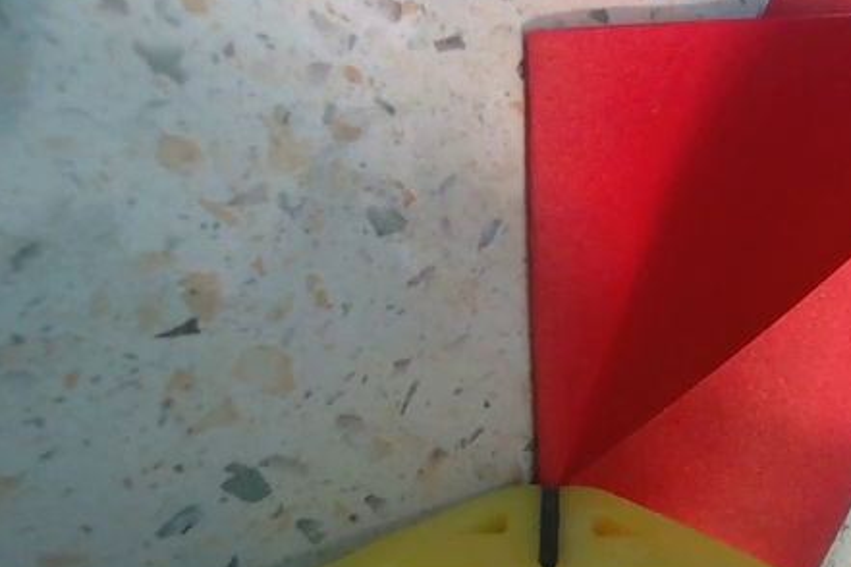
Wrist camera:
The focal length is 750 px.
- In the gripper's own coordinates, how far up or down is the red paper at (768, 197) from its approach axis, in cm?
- Roughly 3.5 centimeters up.
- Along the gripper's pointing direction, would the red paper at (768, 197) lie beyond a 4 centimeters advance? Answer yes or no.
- No
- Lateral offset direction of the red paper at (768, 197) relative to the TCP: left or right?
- Hmm, right.
